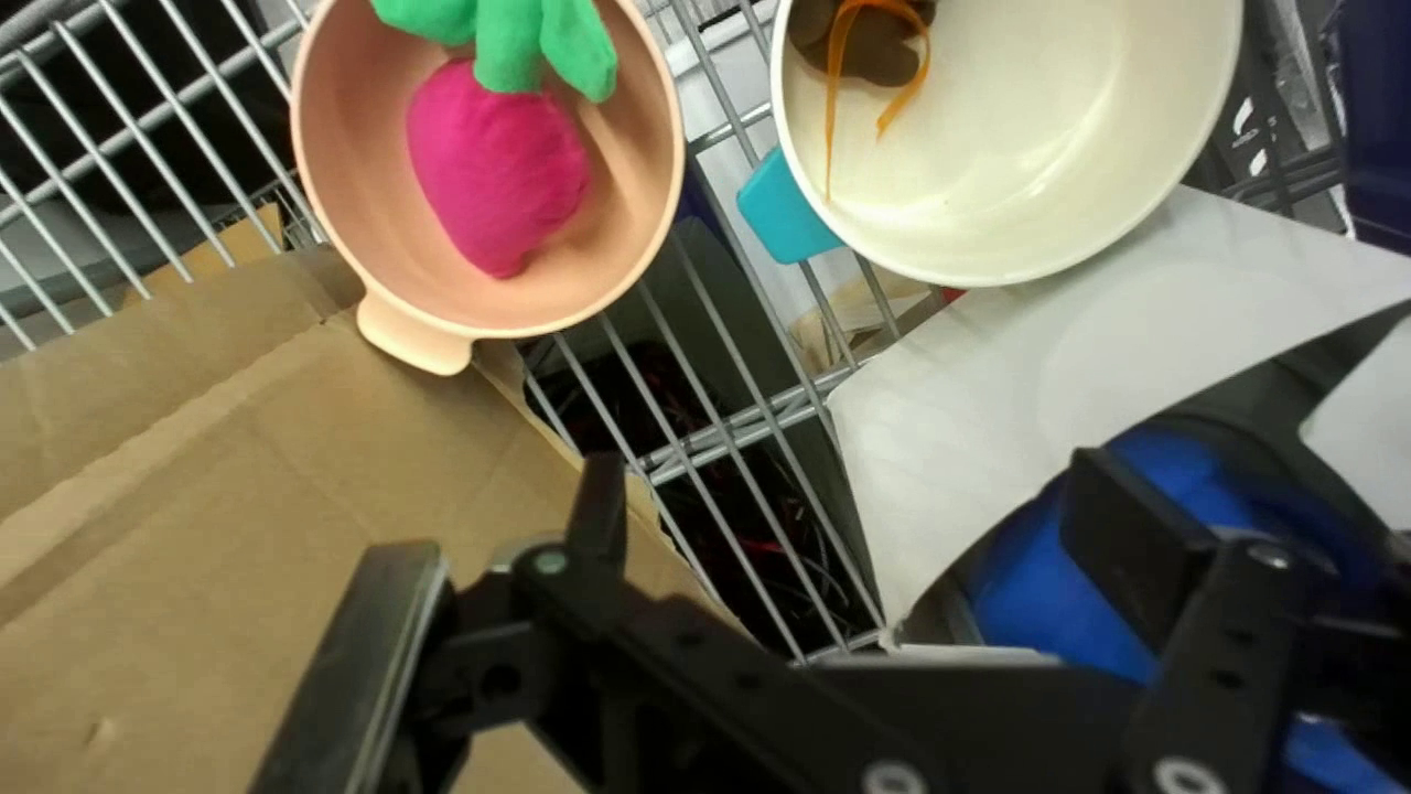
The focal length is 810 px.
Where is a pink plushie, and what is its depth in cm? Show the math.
Pixel: (492, 141)
Edges: (415, 94), (561, 226)
Span in the image = √((561 − 415)² + (226 − 94)²) = 197 px
Actual span ≈ 5.7 cm
Distance = focal length × actual span / span in the image = 810 × 5.7 / 197 = 23.4 cm
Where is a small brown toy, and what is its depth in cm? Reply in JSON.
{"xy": [879, 58], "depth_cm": 25.3}
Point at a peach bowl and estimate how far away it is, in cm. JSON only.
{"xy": [433, 307], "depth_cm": 26.6}
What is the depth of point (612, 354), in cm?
32.7
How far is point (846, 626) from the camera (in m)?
0.362
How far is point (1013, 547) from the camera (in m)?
0.199
